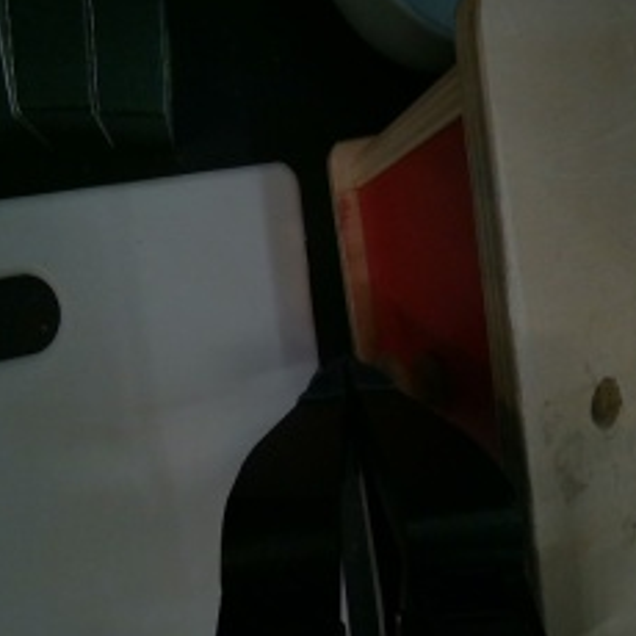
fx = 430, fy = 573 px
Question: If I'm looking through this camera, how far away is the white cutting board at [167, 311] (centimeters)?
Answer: Around 17.3 centimeters.

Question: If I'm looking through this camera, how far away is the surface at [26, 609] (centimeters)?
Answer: Around 16.1 centimeters.

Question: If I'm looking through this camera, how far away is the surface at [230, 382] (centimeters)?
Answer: Around 18.0 centimeters.

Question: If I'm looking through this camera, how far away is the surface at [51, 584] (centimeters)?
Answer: Around 16.3 centimeters.

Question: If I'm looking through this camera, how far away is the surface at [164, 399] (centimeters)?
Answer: Around 17.3 centimeters.

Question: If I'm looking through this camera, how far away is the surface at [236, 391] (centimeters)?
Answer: Around 18.0 centimeters.

